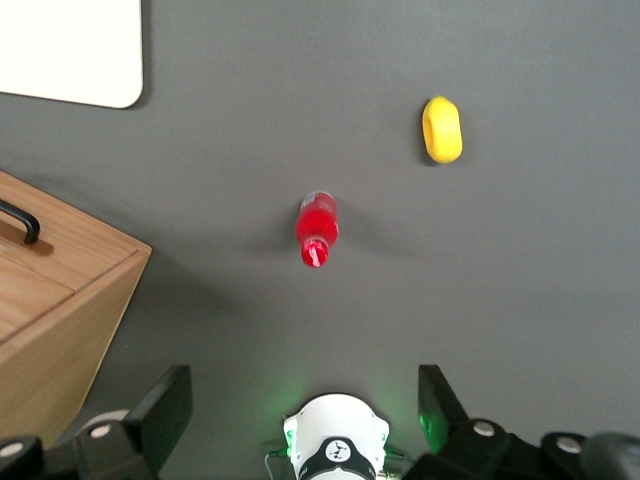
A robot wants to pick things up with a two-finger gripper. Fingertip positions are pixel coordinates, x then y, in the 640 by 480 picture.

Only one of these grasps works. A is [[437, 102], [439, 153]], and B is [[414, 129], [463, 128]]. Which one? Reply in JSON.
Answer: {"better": "B", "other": "too_narrow"}

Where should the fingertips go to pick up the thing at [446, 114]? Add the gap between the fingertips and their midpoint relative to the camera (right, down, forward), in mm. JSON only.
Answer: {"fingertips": [[408, 143], [470, 122]], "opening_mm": 85, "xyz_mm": [153, -143, 514]}

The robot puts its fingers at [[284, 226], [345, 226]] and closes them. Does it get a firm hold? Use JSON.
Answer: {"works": false, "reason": "slips"}

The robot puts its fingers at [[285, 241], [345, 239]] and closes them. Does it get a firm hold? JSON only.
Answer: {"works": true}

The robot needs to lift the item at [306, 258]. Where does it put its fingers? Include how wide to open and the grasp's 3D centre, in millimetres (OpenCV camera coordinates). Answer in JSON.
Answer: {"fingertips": [[292, 238], [338, 240]], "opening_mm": 50, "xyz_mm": [-10, -1, 421]}

